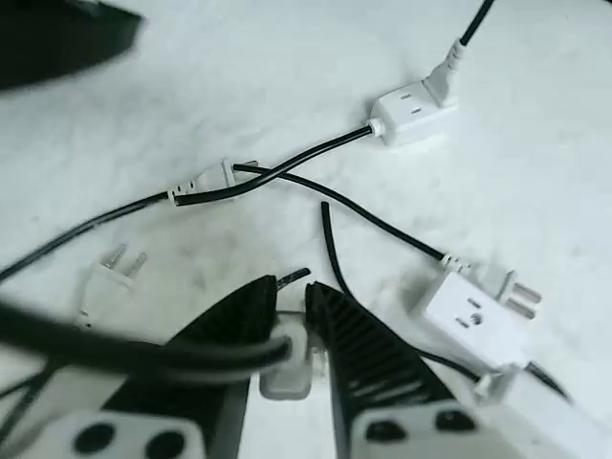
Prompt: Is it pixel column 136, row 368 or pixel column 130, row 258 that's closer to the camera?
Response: Pixel column 136, row 368 is closer.

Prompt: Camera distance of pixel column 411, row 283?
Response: Depth: 23.2cm.

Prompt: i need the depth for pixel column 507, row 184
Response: Estimated at 25.8cm.

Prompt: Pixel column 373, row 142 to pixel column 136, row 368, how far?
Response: Just about 20.7cm.

